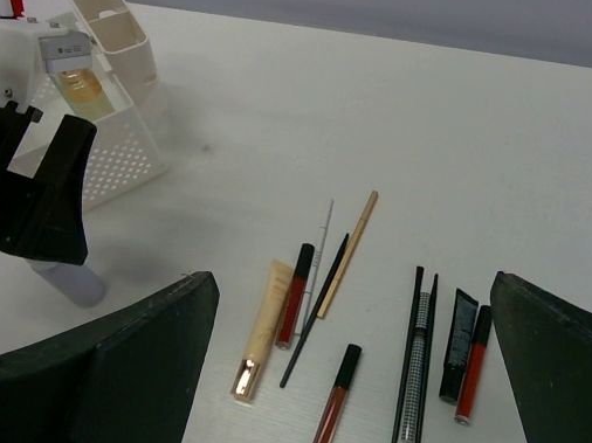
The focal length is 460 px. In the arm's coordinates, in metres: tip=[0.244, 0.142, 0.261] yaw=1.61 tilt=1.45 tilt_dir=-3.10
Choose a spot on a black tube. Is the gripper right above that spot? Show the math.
Black tube: at (459, 343)
Spot straight below the gripper: (358, 427)
Error right in the image ≈ 0.086 m
Error up in the image ≈ 0.065 m
Image right, in the arm's axes = (cos(yaw), sin(yaw)) = (cos(1.61), sin(1.61)) = (-0.039, 0.999)
Image up, in the arm's axes = (-sin(yaw), cos(yaw)) = (-0.999, -0.039)
Move = error right × image right + error up × image up = 0.086 × (-0.039, 0.999) + 0.065 × (-0.999, -0.039) = (-0.068, 0.083) m
Target = tip + move = (0.244, 0.142) + (-0.068, 0.083) = (0.176, 0.225) m
Distance to move = √((-0.068)² + 0.083²) = 0.107 m
Lined up (within 0.02 m)? 0.107 ≥ 0.02, so no
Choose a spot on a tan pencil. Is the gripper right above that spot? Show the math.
Tan pencil: at (359, 233)
Spot straight below the gripper: (358, 427)
Error right in the image ≈ 0.002 m
Error up in the image ≈ 0.183 m
Image right, in the arm's axes = (cos(yaw), sin(yaw)) = (cos(1.61), sin(1.61)) = (-0.039, 0.999)
Image up, in the arm's axes = (-sin(yaw), cos(yaw)) = (-0.999, -0.039)
Move = error right × image right + error up × image up = 0.002 × (-0.039, 0.999) + 0.183 × (-0.999, -0.039) = (-0.183, -0.005) m
Target = tip + move = (0.244, 0.142) + (-0.183, -0.005) = (0.061, 0.137) m
Distance to move = √((-0.183)² + (-0.005)²) = 0.183 m
Lined up (within 0.02 m)? 0.183 ≥ 0.02, so no
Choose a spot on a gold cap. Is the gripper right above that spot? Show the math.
Gold cap: at (247, 379)
Spot straight below the gripper: (358, 427)
Error right in the image ≈ -0.092 m
Error up in the image ≈ 0.035 m
Image right, in the arm's axes = (cos(yaw), sin(yaw)) = (cos(1.61), sin(1.61)) = (-0.039, 0.999)
Image up, in the arm's axes = (-sin(yaw), cos(yaw)) = (-0.999, -0.039)
Move = error right × image right + error up × image up = -0.092 × (-0.039, 0.999) + 0.035 × (-0.999, -0.039) = (-0.031, -0.093) m
Target = tip + move = (0.244, 0.142) + (-0.031, -0.093) = (0.213, 0.049) m
Distance to move = √((-0.031)² + (-0.093)²) = 0.098 m
Lined up (within 0.02 m)? 0.098 ≥ 0.02, so no
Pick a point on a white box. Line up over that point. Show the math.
White box: at (122, 154)
Spot straight below the gripper: (358, 427)
Error right in the image ≈ -0.240 m
Error up in the image ≈ 0.249 m
Image right, in the arm's axes = (cos(yaw), sin(yaw)) = (cos(1.61), sin(1.61)) = (-0.039, 0.999)
Image up, in the arm's axes = (-sin(yaw), cos(yaw)) = (-0.999, -0.039)
Move = error right × image right + error up × image up = -0.240 × (-0.039, 0.999) + 0.249 × (-0.999, -0.039) = (-0.239, -0.249) m
Target = tip + move = (0.244, 0.142) + (-0.239, -0.249) = (0.005, -0.107) m
Distance to move = √((-0.239)² + (-0.249)²) = 0.345 m
Lined up before the move (within 0.02 m)? 0.345 ≥ 0.02, so no
